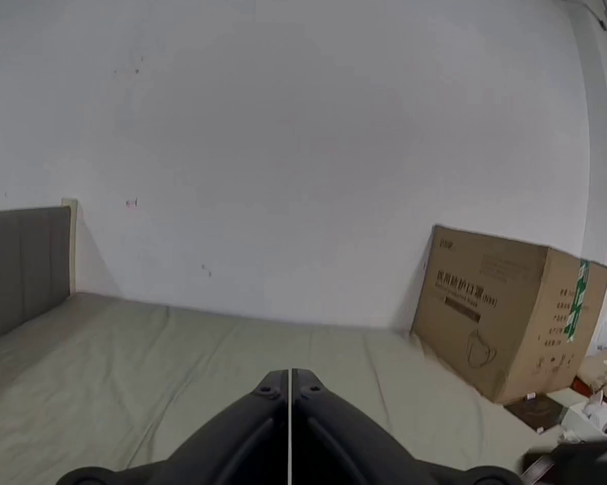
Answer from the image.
The spot at pixel [129, 268] and the spot at pixel [103, 310]: distance? (Unit: cm) Round it. -> 21 cm
The spot at pixel [125, 72] and the spot at pixel [468, 56]: distance? (Unit: cm) Round it. -> 159 cm
The spot at pixel [198, 170] and the spot at pixel [292, 207]: distance? (Unit: cm) Round it. -> 39 cm
